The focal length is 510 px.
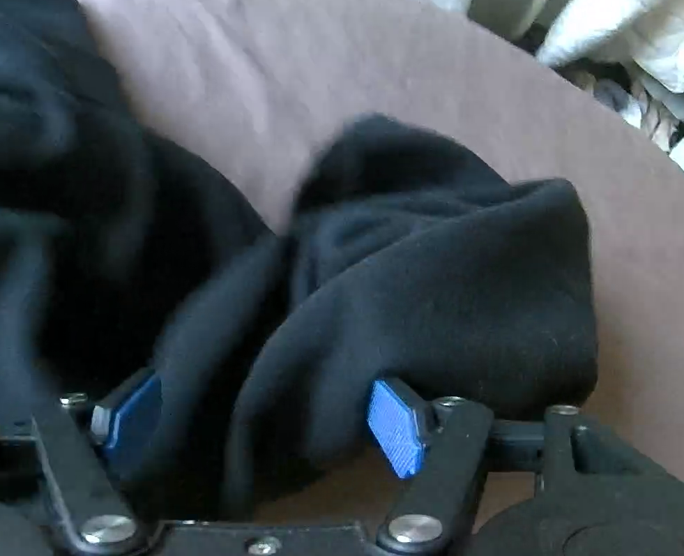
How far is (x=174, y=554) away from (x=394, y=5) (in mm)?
579

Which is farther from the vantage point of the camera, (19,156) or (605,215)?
(605,215)

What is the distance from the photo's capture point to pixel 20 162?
0.590 feet

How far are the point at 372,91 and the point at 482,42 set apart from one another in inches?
8.26

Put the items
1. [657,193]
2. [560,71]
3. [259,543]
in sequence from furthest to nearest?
[560,71], [657,193], [259,543]

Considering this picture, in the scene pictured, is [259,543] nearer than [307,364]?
Yes

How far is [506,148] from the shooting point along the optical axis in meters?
0.461

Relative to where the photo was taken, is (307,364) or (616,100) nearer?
(307,364)

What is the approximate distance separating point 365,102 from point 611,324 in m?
0.283

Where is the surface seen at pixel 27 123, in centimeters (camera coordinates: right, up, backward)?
(-12.9, 6.5, -18.2)

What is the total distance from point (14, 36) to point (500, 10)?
960 mm

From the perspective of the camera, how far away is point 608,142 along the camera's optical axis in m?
0.548

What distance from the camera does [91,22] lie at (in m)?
0.367

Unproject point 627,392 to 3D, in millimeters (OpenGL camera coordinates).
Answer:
(242, -94, -383)

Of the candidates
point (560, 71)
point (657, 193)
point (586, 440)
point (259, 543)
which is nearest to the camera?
point (259, 543)

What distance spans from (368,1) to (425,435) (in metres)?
0.526

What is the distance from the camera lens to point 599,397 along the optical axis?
1.207 feet

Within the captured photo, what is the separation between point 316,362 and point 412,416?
0.157ft

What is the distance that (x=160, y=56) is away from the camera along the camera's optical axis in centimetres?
37.2

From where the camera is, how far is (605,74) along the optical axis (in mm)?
983

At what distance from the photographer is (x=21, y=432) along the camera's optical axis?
7.9 cm

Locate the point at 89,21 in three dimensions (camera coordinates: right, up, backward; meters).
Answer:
(-0.206, 0.219, -0.367)

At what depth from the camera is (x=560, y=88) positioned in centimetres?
56.4
